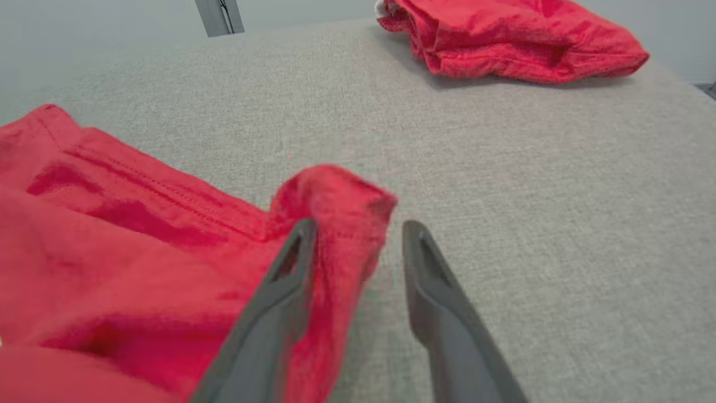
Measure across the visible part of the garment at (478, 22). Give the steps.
Actual span ≈ 18.6 cm
Edges: (378, 15), (630, 33)
Apparent span = √((630 − 378)² + (33 − 15)²) = 253 px
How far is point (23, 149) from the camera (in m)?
0.21
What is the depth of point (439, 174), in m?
0.20
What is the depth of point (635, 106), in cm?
23.9
